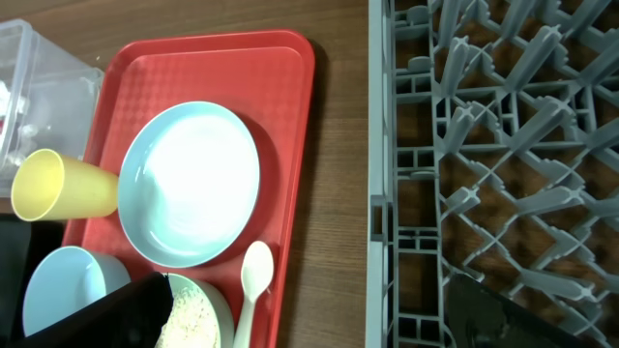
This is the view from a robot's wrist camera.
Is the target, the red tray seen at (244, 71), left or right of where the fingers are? left
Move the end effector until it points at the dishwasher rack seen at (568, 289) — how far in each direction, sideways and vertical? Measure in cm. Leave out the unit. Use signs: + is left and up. [-14.8, -6.2]
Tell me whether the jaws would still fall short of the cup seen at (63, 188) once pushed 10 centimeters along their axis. Yep.
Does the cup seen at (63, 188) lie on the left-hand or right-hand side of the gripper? left
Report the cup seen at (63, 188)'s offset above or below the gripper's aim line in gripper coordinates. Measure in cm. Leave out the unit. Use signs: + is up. -7.3
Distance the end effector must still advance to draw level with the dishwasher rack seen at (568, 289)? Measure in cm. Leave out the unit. 6.2
